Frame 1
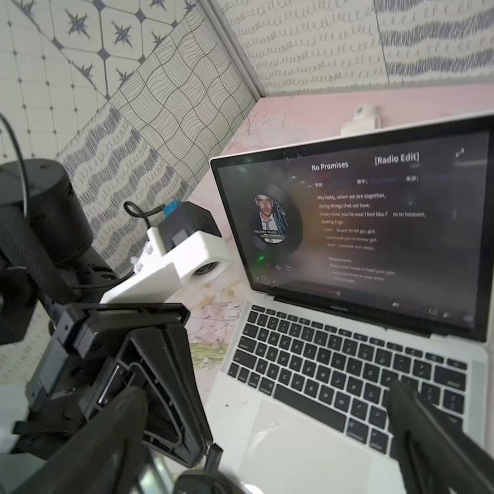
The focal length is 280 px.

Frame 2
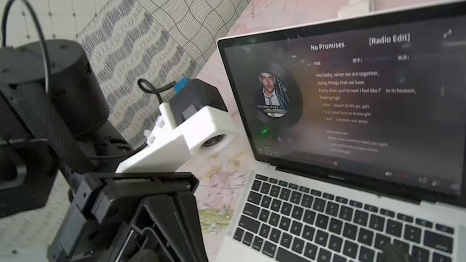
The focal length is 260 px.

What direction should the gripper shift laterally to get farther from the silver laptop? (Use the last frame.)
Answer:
left
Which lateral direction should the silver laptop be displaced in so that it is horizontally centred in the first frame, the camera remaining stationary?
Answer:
left
